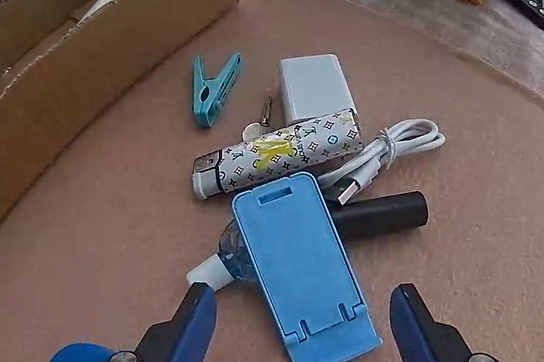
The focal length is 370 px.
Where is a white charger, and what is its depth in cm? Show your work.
Location: (314, 89)
Opposite edges: (280, 93), (345, 80)
Apparent size = sqrt((345 - 280)^2 + (93 - 80)^2) = 66 px
Real size: about 3.5 cm
Distance from the camera = focal length * real size / apparent size = 370 * 3.5 / 66 = 19.6 cm
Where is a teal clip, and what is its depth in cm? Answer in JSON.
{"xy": [211, 92], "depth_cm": 19.6}
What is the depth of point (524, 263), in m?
0.155
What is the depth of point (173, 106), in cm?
20.8
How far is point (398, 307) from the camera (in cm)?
10.2
